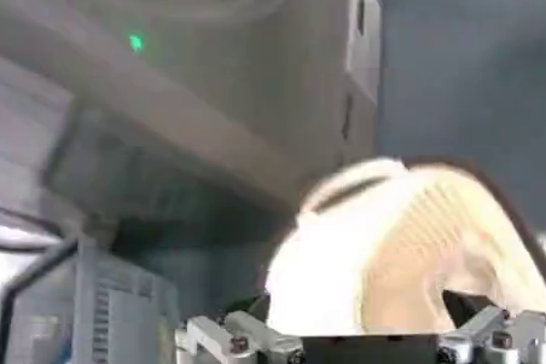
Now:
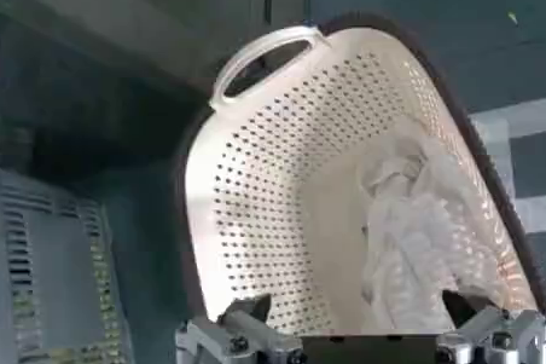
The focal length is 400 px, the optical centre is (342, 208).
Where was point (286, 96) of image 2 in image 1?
[364, 214]
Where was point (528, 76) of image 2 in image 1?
out of view
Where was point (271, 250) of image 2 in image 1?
hidden
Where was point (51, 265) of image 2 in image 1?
[125, 343]
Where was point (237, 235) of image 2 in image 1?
hidden
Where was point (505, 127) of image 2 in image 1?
out of view
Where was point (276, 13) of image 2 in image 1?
[353, 129]
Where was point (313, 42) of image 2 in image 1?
[394, 173]
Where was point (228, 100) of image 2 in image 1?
[312, 214]
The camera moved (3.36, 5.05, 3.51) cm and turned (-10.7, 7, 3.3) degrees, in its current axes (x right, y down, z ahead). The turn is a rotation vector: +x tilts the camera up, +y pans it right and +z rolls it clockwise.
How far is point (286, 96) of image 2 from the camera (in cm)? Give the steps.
In image 1: (364, 214)
Lens distortion: small
With the camera's turn undone = (364, 214) rotated by (10.7, -7, -3.3) degrees = (313, 139)
Shift in y = 139 - 96 = 43 px
Pixels from centre = 139 - 208 = -69 px
Depth = (focal length × move down - pixels from centre × move ahead) / shift = (400 × 5.05 - (-69) × 3.51) / 43 = (2020 - (-242.19)) / 43 = 2262.19 / 43 = 52.6 cm
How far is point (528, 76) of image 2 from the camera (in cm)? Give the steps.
In image 1: out of view, so can't triangulate
Estimated depth ≈ 57.3 cm
